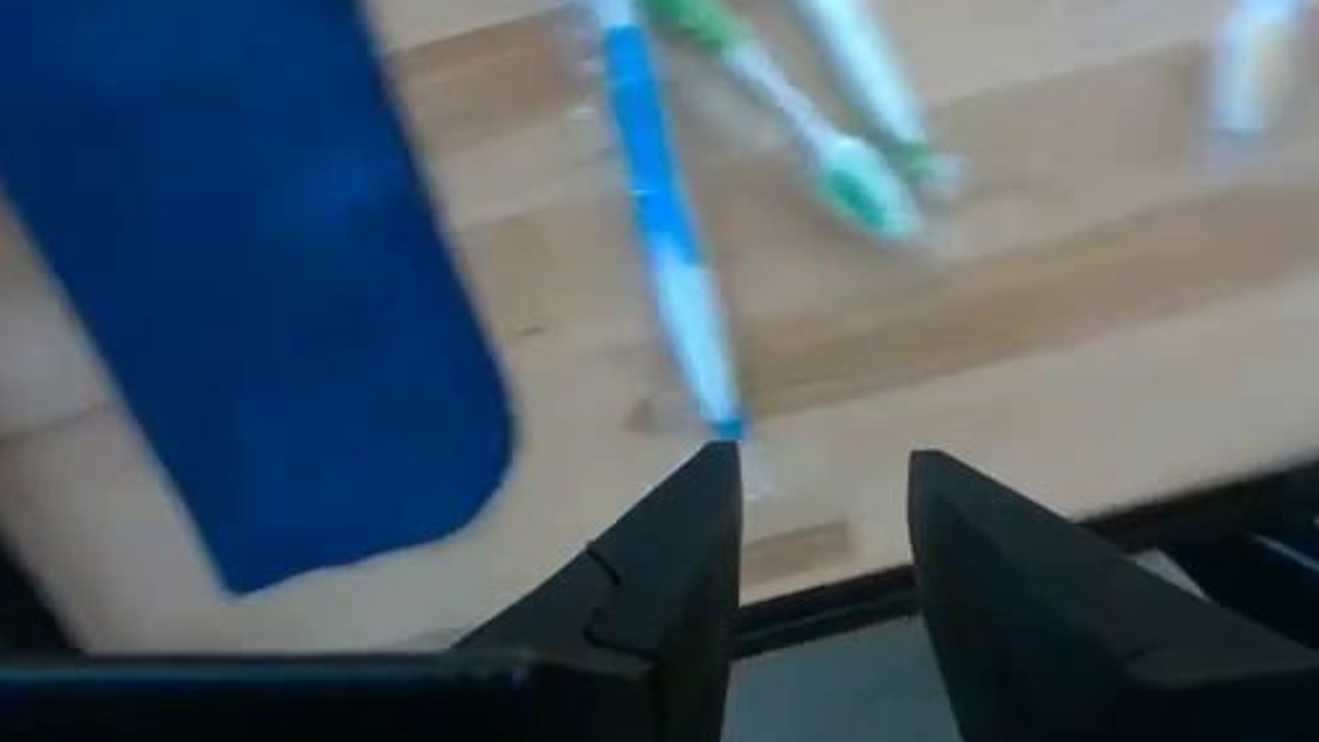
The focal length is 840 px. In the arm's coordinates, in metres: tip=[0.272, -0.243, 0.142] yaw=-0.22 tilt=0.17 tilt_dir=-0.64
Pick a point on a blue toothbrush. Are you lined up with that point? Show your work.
Blue toothbrush: at (651, 196)
Going straight down, the gripper lands at: (709, 201)
Gap right in the image ≈ -0.015 m
Gap up in the image ≈ 0.005 m
Image right, in the arm's axes = (cos(yaw), sin(yaw)) = (cos(-0.22), sin(-0.22)) = (0.976, -0.218)
Image up, in the arm's axes = (-sin(yaw), cos(yaw)) = (0.218, 0.976)
Move = gap right × image right + gap up × image up = -0.015 × (0.976, -0.218) + 0.005 × (0.218, 0.976) = (-0.014, 0.008) m
Goal = tip + move = (0.272, -0.243) + (-0.014, 0.008) = (0.258, -0.235) m
Distance to move = √((-0.014)² + 0.008²) = 0.016 m
Lined up (within 0.02 m)? 0.016 < 0.02, so yes
